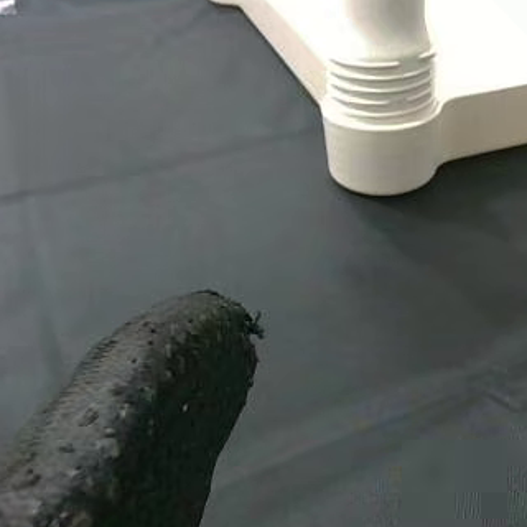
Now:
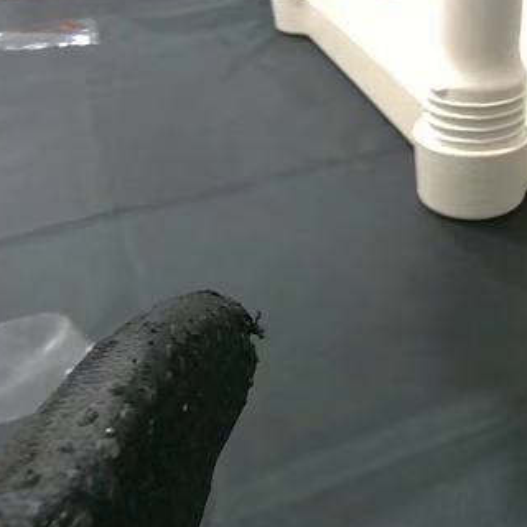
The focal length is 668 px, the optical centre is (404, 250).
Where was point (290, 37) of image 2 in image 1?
[221, 8]
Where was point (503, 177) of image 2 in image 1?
[412, 152]
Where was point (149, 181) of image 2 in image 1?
[58, 160]
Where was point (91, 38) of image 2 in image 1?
[7, 7]
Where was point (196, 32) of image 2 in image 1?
[121, 3]
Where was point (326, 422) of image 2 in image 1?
hidden
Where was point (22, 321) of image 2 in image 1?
out of view
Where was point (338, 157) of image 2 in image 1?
[258, 134]
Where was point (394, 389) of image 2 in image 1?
[295, 373]
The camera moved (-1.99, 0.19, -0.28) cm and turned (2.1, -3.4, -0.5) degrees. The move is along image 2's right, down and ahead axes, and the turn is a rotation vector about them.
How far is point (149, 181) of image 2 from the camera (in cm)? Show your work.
Match in image 1: (58, 160)
Lens distortion: small
With the camera's turn undone = (58, 160) rotated by (-2.1, 3.4, 0.5) degrees = (109, 184)
Parallax in x = 109 - 149 = -40 px
Pixels from centre = 109 - 404 = -295 px
Depth = (focal length · move right - pixels from centre · move ahead) / parallax = (668 · (-1.99) - (-295) · (-0.28)) / (-40) = (-1329.32 - 82.6) / (-40) = -1411.92 / (-40) = 35.3 cm
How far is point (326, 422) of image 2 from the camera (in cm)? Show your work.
Match in image 1: hidden, so can't triangulate
Estimated depth ≈ 21.3 cm
